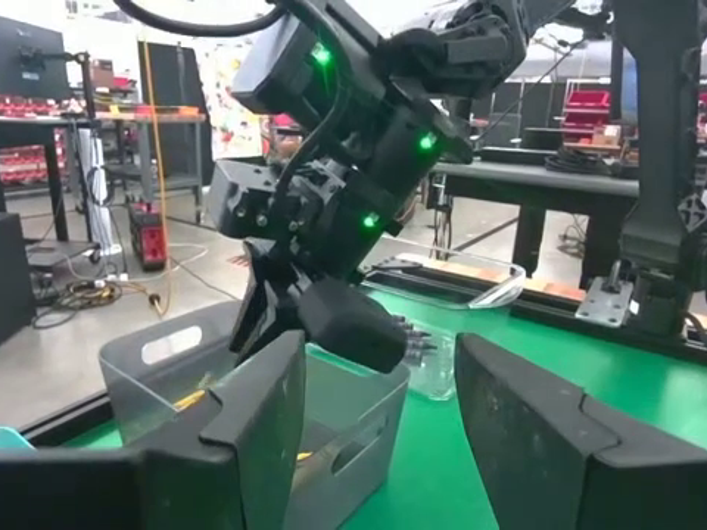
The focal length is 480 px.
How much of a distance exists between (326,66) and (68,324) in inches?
106.09

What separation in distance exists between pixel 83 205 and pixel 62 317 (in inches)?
45.34

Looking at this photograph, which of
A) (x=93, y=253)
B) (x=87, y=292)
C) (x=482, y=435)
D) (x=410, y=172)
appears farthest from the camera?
(x=93, y=253)

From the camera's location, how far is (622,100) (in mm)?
842

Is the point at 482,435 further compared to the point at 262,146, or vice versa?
the point at 262,146

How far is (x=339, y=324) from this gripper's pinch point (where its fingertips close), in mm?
129

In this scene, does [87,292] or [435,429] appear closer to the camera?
[435,429]

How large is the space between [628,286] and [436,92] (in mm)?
534

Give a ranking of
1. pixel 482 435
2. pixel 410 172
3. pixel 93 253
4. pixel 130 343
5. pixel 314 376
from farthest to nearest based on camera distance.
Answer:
pixel 93 253 → pixel 314 376 → pixel 130 343 → pixel 410 172 → pixel 482 435

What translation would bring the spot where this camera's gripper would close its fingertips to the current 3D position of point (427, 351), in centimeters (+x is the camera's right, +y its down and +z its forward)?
(7.3, 7.3, 40.8)

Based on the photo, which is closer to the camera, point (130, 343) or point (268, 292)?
point (268, 292)

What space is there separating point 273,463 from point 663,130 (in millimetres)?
524

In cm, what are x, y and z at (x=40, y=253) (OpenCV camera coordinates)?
(-206.3, -7.2, 305.4)

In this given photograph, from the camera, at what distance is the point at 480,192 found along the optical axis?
1.014 m

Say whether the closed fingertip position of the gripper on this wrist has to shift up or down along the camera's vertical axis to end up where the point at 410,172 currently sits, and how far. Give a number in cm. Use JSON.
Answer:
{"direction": "up", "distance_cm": 7.6}

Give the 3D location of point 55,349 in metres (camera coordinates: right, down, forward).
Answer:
(-1.418, 0.403, 2.201)

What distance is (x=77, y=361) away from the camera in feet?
6.930

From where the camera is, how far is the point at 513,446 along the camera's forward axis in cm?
7.9

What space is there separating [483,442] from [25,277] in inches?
112.33

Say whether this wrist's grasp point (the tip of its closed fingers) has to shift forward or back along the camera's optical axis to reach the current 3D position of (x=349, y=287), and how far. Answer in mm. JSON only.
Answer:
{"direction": "forward", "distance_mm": 160}

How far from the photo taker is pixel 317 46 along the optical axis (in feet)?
0.807

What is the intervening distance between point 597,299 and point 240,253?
10.811 ft

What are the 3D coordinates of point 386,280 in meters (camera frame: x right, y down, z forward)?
(0.049, 0.024, 0.728)

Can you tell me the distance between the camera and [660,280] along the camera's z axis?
0.546 metres

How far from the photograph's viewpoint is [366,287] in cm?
71.1

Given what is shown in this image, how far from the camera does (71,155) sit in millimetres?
3417

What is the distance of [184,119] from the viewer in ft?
13.273
